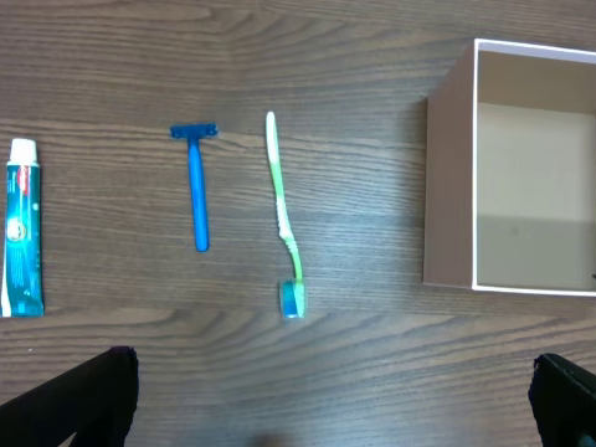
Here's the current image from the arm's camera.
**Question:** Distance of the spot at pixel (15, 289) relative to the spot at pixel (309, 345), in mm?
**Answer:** 247 millimeters

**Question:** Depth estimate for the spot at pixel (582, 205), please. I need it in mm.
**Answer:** 381 millimeters

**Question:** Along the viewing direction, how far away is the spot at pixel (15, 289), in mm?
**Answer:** 350 millimeters

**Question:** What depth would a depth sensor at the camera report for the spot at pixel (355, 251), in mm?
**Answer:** 371 millimeters

